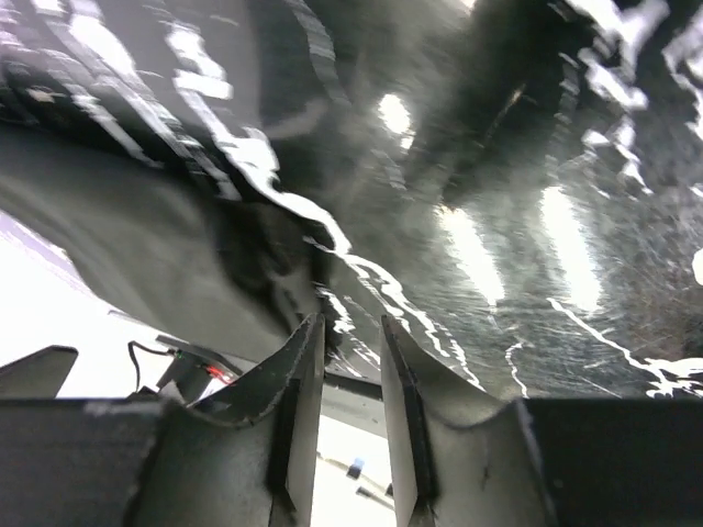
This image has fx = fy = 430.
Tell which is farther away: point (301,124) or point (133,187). Point (133,187)
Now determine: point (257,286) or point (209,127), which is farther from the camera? Point (257,286)
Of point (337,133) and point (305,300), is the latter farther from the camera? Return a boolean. True
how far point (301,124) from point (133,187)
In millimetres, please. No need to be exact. 97 millimetres
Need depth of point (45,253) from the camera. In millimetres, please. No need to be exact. 563 millimetres
